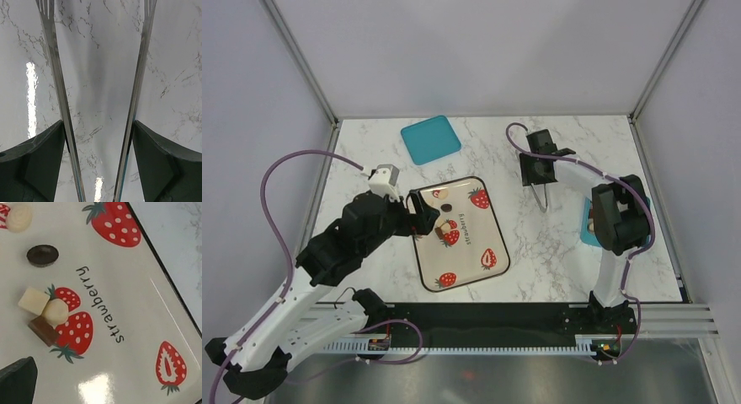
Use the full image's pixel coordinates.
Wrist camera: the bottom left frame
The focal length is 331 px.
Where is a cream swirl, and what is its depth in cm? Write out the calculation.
Location: (18, 216)
Endpoints: (19, 204), (19, 232)
Span in the image = 232 − 204 = 28 px
Real span ≈ 3.4 cm
Depth = focal length × real span / span in the image = 331 × 3.4 / 28 = 40.2 cm
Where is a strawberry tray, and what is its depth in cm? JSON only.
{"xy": [135, 398], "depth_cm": 41.4}
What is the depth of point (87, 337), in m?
0.406
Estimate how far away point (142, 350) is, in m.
0.430
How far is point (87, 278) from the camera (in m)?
0.420
